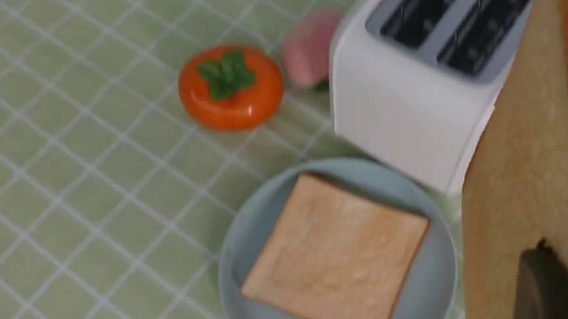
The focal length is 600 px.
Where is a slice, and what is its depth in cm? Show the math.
Pixel: (333, 263)
Edges: (271, 235), (402, 286)
Apparent span = √((402 − 271)² + (286 − 235)²) = 141 px
Actual span ≈ 11.0 cm
Distance = focal length × actual span ÷ apparent span = 600 × 11.0 ÷ 141 = 46.8 cm
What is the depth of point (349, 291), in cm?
45.0
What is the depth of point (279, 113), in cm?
55.5
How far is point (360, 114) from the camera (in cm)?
44.0
